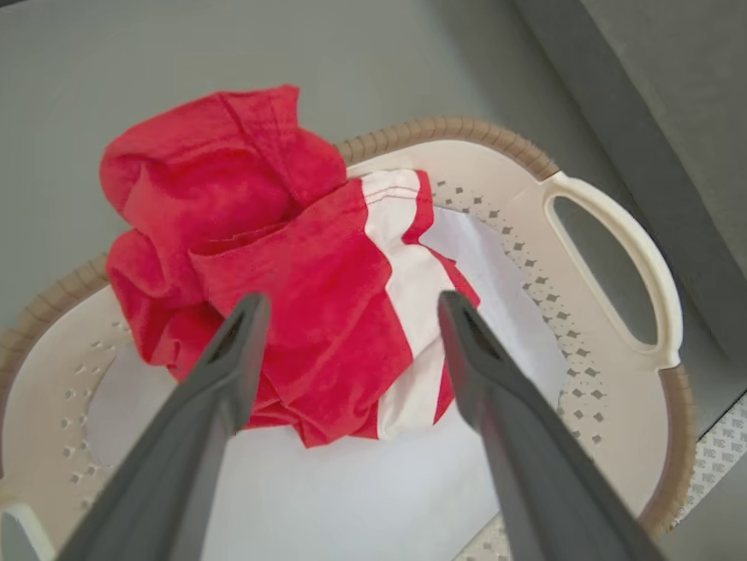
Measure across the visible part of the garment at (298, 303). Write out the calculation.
Actual size ≈ 17.9 cm
Edges: (213, 94), (352, 435)
Size in the image = √((352 − 213)² + (435 − 94)²) = 368 px
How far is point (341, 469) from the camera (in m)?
0.251
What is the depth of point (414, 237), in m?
0.259
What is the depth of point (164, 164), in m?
0.170
